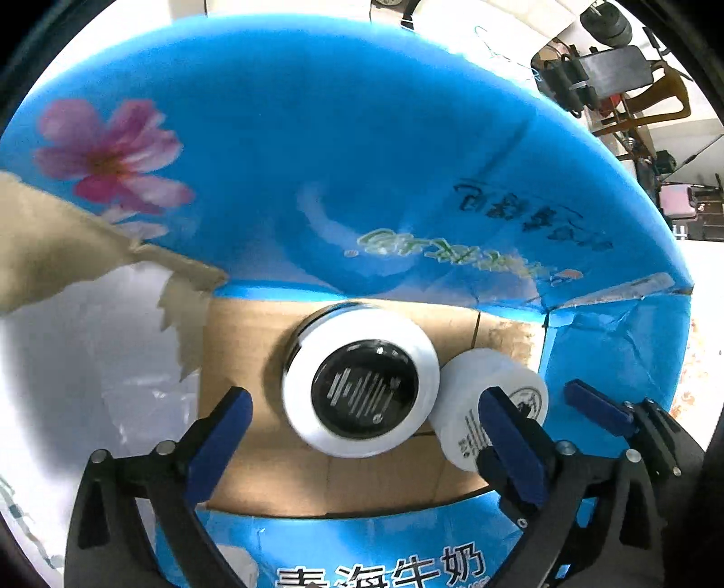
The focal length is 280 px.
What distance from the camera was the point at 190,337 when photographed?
0.433 ft

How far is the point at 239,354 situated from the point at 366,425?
8.7cm

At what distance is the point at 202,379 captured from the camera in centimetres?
14.7

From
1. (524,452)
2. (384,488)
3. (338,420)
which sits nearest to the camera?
(524,452)

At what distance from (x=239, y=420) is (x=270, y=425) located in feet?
0.25

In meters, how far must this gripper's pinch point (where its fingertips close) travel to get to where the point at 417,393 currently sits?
0.04

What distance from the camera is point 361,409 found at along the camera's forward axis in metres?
0.15

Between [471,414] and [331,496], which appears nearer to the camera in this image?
[471,414]

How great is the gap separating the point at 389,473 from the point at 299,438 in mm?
81

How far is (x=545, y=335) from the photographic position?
0.21m

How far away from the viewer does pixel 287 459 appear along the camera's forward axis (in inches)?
6.86

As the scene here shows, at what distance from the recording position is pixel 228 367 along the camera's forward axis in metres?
0.15

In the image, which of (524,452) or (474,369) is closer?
(524,452)

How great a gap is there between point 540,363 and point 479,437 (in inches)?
4.38

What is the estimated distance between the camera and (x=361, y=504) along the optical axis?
0.19 metres

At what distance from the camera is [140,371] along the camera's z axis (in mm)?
104

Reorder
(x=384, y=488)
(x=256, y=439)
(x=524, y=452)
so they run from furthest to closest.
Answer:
(x=384, y=488) → (x=256, y=439) → (x=524, y=452)

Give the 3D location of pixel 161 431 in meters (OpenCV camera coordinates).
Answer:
(-0.122, 0.075, 0.122)

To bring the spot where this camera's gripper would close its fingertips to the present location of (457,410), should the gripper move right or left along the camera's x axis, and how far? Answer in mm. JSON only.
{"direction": "right", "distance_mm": 54}

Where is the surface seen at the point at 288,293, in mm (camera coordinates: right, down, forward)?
(-43, -8, 154)

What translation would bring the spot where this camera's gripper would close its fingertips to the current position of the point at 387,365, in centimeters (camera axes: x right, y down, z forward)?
(1.3, -0.3, 1.7)

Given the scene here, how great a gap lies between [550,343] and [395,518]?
202 mm

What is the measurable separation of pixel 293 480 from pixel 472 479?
16.6 centimetres

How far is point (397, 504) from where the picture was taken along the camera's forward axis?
19.8cm

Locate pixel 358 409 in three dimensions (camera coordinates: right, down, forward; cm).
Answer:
(-0.3, 5.7, 14.8)

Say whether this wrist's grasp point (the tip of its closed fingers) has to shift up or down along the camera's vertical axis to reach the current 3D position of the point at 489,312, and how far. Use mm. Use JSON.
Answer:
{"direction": "up", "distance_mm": 31}

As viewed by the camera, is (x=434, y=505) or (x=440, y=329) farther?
(x=434, y=505)
